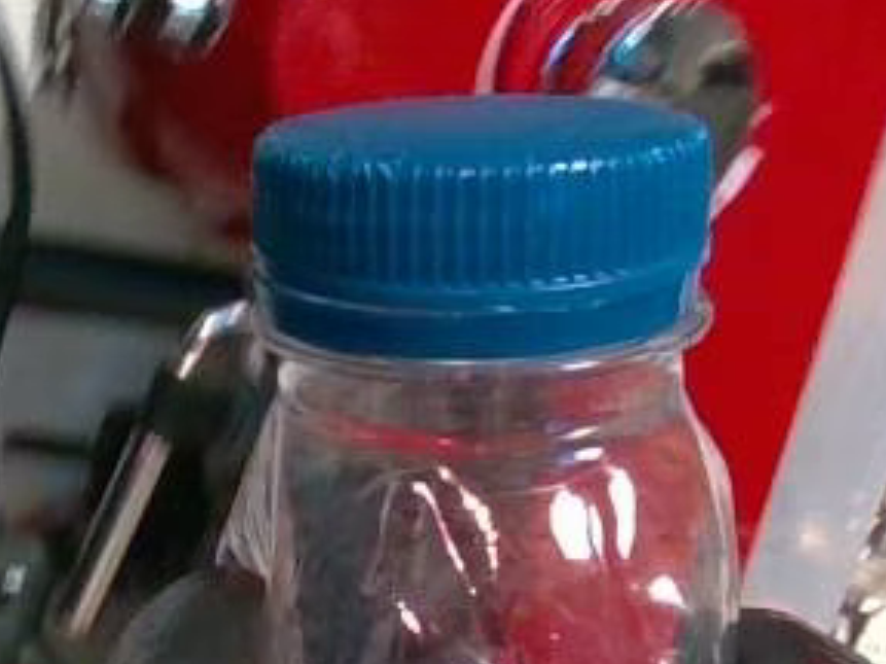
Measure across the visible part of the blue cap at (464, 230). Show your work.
Actual size ≈ 2.9 cm
Opposite edges: (254, 230), (708, 230)
Size in the image = 708 - 254 = 454 px
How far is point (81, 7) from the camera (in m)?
0.283
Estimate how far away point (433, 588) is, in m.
0.087
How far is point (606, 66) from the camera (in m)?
0.257
